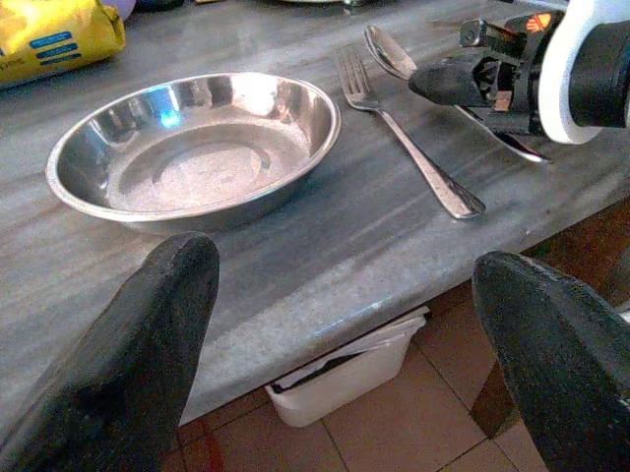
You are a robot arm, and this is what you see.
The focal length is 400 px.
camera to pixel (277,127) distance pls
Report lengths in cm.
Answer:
26.6
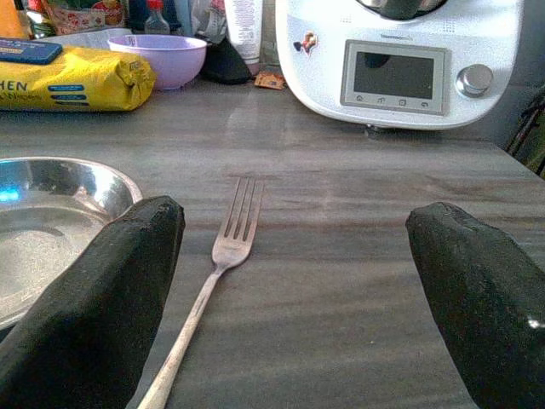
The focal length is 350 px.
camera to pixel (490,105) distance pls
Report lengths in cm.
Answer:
39.1
